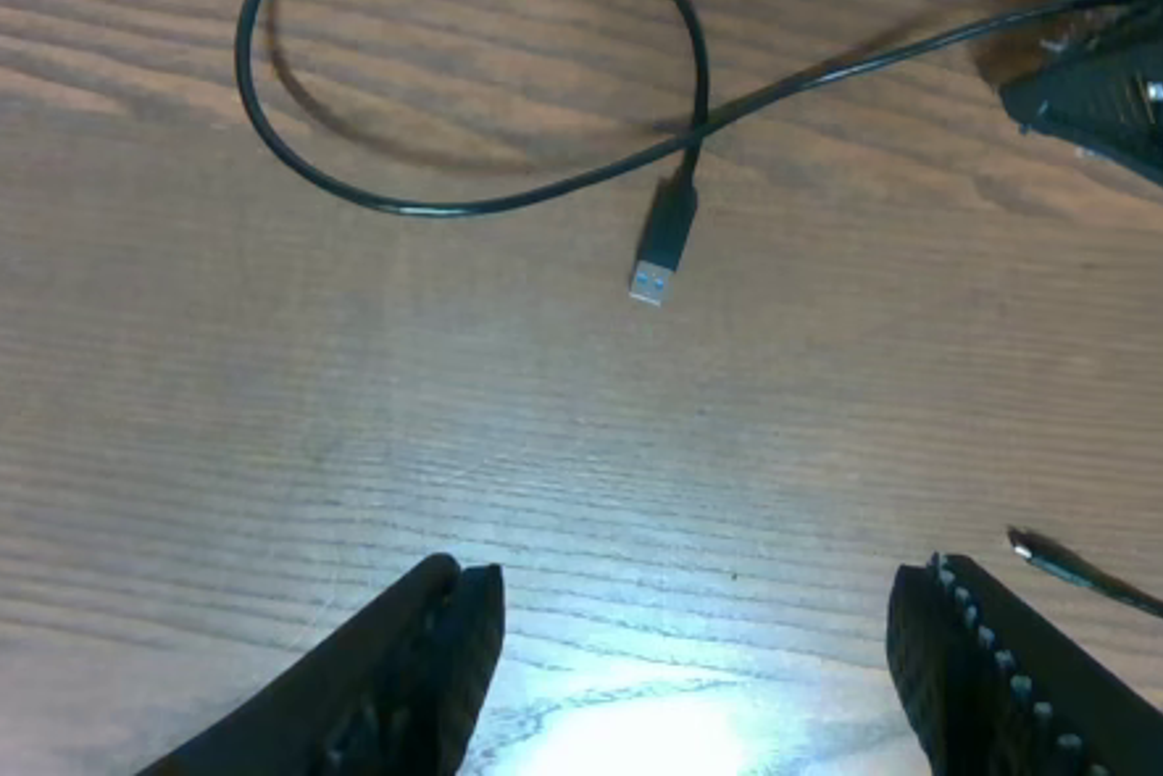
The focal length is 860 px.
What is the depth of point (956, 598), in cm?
8.7
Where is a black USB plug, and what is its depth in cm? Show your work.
Position in the image: (669, 224)
Edges: (643, 301), (686, 171)
Size in pixels = √((686 - 643)² + (301 - 171)²) = 137 px
Physical size ≈ 4.9 cm
Depth = focal length × physical size / size in pixels = 860 × 4.9 / 137 = 30.8 cm
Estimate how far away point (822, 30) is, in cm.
31.7
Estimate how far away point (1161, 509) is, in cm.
32.9
